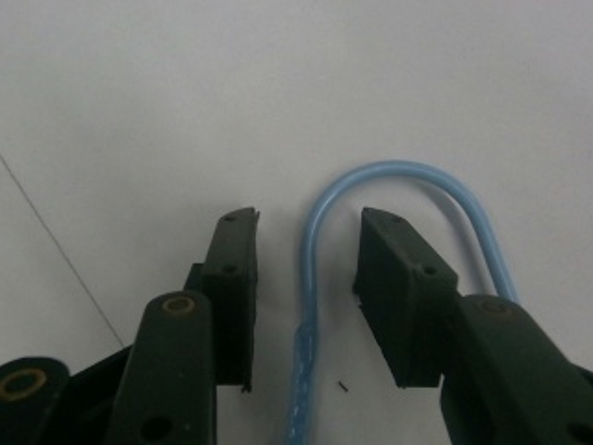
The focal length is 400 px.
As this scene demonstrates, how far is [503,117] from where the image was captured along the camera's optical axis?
0.380 feet

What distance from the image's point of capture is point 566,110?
4.59 inches

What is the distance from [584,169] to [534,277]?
3.3 cm

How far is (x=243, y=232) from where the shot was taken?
0.274 feet

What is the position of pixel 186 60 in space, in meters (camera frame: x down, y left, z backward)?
(-0.047, 0.032, -0.115)

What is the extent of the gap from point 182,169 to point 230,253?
4.6 centimetres

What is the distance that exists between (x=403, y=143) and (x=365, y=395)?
0.229ft

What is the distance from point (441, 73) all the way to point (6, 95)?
0.415 ft

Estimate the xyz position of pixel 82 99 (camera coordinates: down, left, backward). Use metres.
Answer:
(-0.036, 0.062, -0.113)

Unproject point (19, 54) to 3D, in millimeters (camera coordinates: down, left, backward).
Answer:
(-50, 82, -114)

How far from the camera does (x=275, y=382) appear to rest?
0.109m

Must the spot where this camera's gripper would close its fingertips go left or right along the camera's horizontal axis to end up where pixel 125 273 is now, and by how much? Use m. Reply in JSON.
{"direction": "left", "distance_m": 0.050}

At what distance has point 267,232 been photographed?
11.2 cm

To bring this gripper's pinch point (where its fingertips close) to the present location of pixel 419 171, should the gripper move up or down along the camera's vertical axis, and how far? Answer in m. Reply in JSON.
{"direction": "up", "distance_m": 0.020}

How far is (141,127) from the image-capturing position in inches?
4.45

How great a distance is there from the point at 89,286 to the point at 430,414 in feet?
0.326

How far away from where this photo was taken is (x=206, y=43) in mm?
115

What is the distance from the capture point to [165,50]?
11.5 centimetres

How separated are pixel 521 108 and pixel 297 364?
94 millimetres

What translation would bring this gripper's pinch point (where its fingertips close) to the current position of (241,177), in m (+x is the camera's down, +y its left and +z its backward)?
(-0.019, 0.017, 0.000)

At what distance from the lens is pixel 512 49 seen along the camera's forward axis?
117 mm

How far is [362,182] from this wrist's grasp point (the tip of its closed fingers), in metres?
0.024
